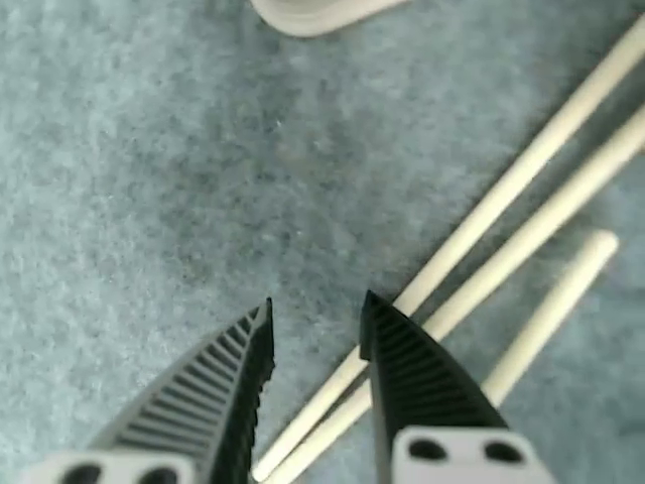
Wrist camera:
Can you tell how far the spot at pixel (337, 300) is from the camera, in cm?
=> 14.4cm from the camera.
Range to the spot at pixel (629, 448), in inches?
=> The camera is 5.0in from the spot at pixel (629, 448).
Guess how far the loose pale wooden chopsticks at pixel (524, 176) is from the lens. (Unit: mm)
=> Maybe 119mm.
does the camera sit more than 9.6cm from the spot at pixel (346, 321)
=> yep
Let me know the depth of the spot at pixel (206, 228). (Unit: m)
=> Around 0.152m.
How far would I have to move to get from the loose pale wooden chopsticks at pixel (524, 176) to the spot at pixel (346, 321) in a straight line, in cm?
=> Just about 6.6cm.
